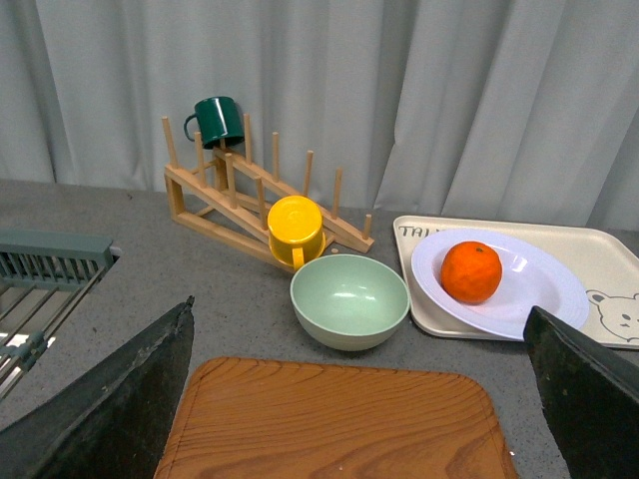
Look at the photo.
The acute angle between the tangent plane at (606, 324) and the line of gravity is 88°.
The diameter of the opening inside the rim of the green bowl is 131 mm.
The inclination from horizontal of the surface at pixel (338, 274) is 64°.
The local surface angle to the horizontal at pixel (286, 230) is 40°.
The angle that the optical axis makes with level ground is 33°.
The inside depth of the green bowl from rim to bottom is 51 mm.
